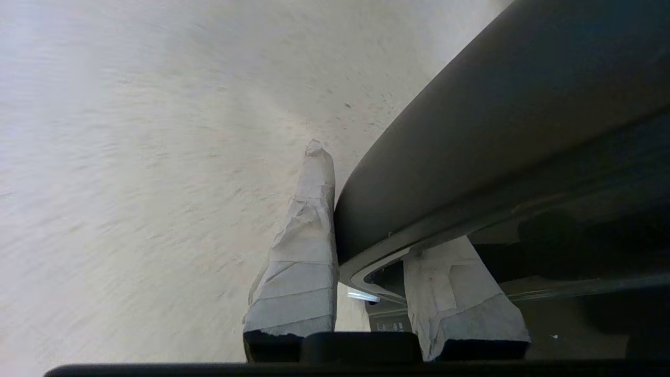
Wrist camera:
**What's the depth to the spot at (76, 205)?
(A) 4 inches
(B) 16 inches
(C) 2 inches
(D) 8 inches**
(D) 8 inches

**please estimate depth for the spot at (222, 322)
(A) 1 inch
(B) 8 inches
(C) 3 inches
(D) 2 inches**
(B) 8 inches

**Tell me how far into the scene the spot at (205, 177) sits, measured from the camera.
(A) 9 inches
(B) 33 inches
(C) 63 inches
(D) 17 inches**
(A) 9 inches

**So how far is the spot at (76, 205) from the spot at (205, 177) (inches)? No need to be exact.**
3 inches

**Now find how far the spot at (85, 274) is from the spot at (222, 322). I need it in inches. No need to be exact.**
3 inches

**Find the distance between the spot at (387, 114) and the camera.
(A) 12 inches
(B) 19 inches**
(A) 12 inches

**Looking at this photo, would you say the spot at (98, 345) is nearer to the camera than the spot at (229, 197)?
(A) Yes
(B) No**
(A) Yes

